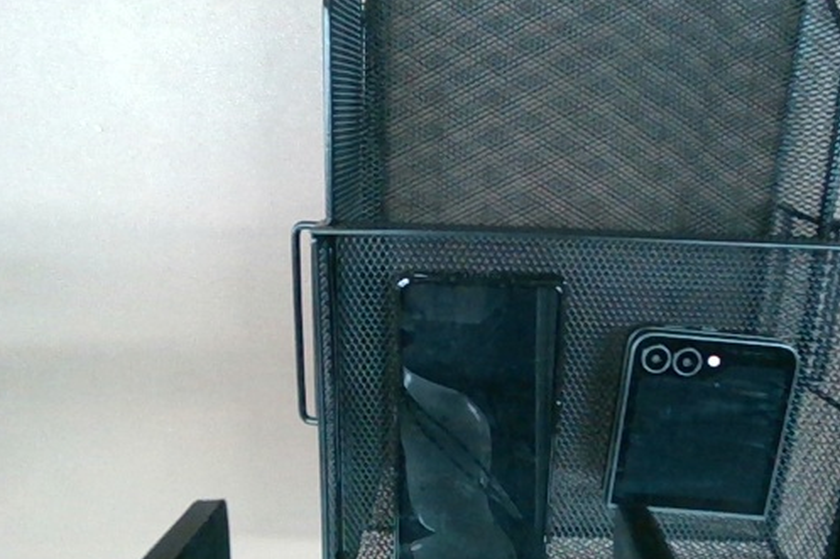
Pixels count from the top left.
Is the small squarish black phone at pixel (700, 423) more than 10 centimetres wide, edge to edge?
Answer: No.
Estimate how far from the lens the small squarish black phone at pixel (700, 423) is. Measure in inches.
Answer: 11.0 inches.
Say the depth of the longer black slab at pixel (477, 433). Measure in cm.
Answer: 28.7 centimetres.
